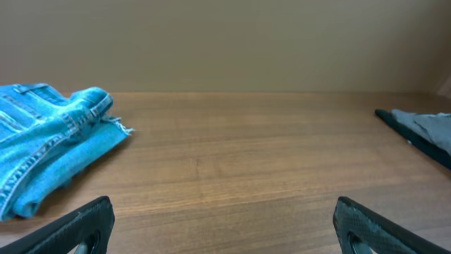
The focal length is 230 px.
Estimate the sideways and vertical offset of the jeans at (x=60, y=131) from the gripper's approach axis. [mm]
The in-plane displacement from the gripper axis to the jeans at (x=60, y=131) amounts to 231 millimetres to the left and 72 millimetres down.

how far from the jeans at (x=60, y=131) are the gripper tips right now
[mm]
The fingertips are 320 millimetres from the jeans at (x=60, y=131).

